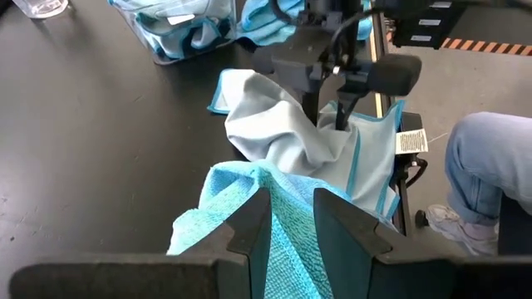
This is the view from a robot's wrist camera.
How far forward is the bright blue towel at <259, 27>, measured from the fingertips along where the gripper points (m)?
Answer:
approx. 0.391 metres
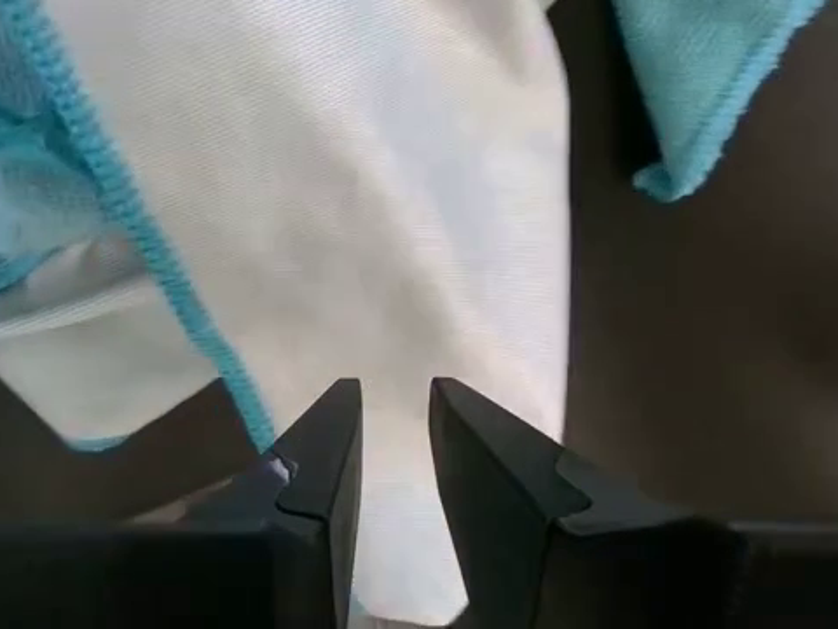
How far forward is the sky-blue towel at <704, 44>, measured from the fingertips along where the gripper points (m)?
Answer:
approx. 0.067 metres
